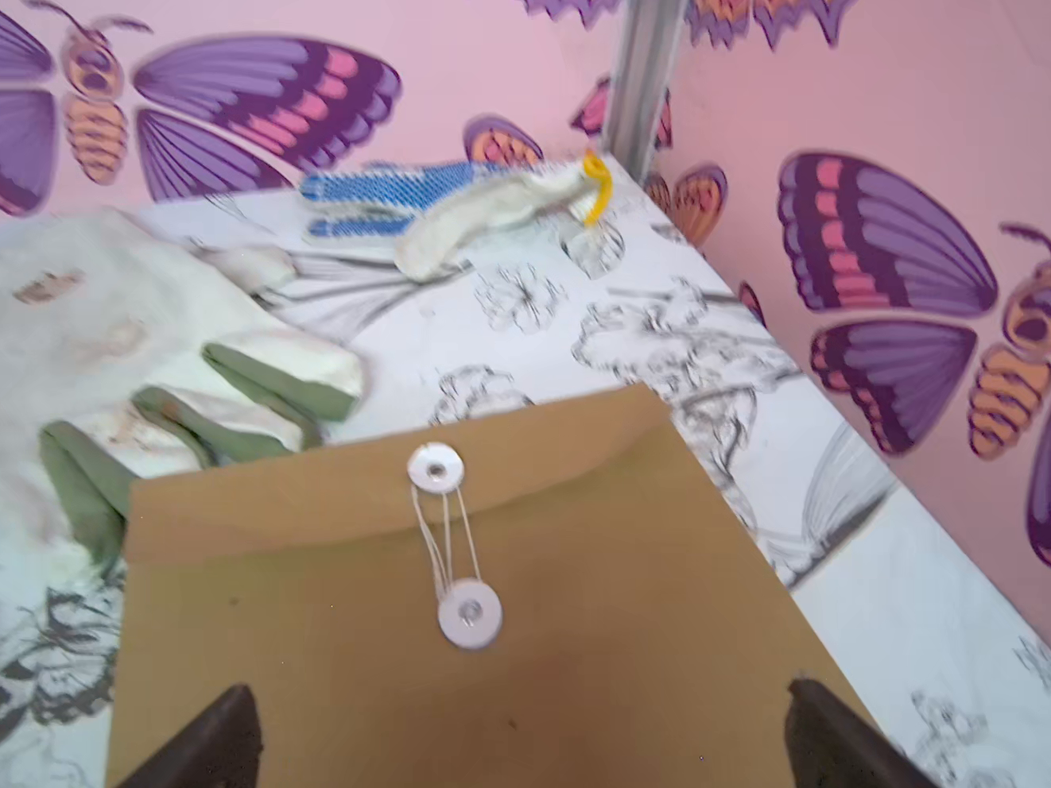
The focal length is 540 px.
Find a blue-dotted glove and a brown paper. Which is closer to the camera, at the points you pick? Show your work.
Blue-dotted glove: at (371, 202), depth ≈ 37.4 cm
Brown paper: at (572, 759), depth ≈ 17.9 cm
Comparison: 17.9 < 37.4
Closer to the camera: brown paper
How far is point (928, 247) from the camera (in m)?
0.280
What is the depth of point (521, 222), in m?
0.382
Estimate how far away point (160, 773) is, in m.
0.073
